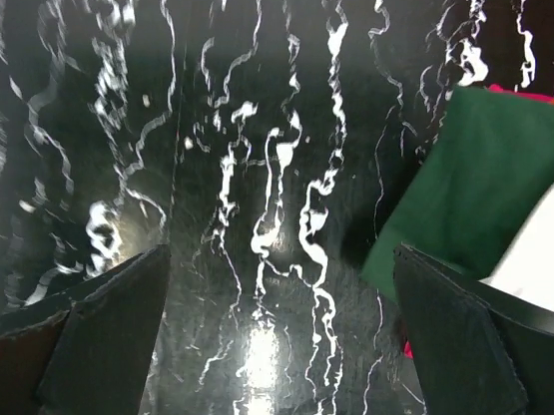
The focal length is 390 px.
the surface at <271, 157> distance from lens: 12.9 inches
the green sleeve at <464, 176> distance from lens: 10.6 inches
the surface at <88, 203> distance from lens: 12.4 inches
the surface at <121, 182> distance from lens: 12.5 inches
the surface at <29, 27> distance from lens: 12.4 inches
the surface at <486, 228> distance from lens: 10.0 inches
